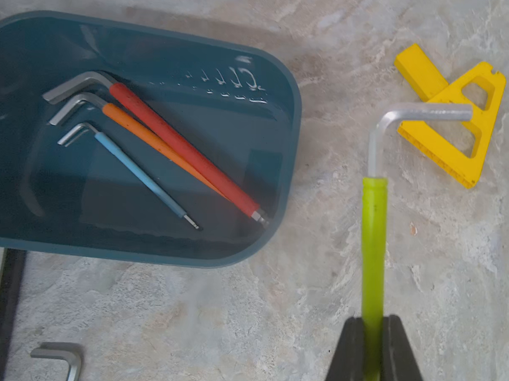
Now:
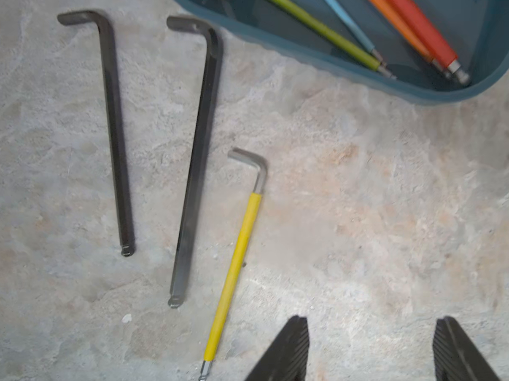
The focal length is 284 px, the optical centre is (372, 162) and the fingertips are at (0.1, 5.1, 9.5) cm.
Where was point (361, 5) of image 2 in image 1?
[174, 170]
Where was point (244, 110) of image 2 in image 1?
[54, 298]
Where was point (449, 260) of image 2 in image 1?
out of view
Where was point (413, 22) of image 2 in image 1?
[214, 184]
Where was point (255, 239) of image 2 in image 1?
out of view
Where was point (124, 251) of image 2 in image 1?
out of view
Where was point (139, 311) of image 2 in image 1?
out of view
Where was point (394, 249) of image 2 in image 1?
out of view
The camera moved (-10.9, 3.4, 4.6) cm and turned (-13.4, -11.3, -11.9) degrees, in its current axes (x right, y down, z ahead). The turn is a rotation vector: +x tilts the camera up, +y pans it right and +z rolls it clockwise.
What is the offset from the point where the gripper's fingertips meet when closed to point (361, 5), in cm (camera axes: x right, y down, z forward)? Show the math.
Same point in image 1: (174, 170)
Lens distortion: small
With the camera's turn undone = (174, 170) rotated by (13.4, 11.3, 11.9) degrees = (252, 73)
Shift in x = 252 − 361 = -109 px
Pixels from centre = 252 − 372 = -120 px
Depth = (focal length × move right − pixels from centre × move ahead) ÷ shift = (284 × (-10.9) − (-120) × 4.6) ÷ (-109) = (-3095.6 − (-552)) ÷ (-109) = -2543.6 ÷ (-109) = 23.3 cm
Right of the camera ≈ -0.9 cm
Down from the camera ≈ -12.0 cm
From the fingertips = (right, down, depth) − fingertips = (-0.9, -12.0, 23.3) − (0.1, 5.1, 9.5) = (-1.0, -17.1, 13.8) cm
Between the fingers? no
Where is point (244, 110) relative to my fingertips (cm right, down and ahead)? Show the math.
Same point in image 1: (54, 298)
Lens distortion: small
With the camera's turn undone = (54, 298) rotated by (13.4, 11.3, 11.9) degrees = (160, 161)
Shift in x = 160 − 244 = -84 px
Pixels from centre = 160 − 372 = -212 px
Depth = (focal length × move right − pixels from centre × move ahead) ÷ shift = (284 × (-10.9) − (-212) × 4.6) ÷ (-84) = (-3095.6 − (-975.2)) ÷ (-84) = -2120.4 ÷ (-84) = 25.2 cm
Right of the camera ≈ -11.4 cm
Down from the camera ≈ -4.3 cm
From the fingertips = (right, down, depth) − fingertips = (-11.4, -4.3, 25.2) − (0.1, 5.1, 9.5) = (-11.5, -9.4, 15.7) cm
Between the fingers? no
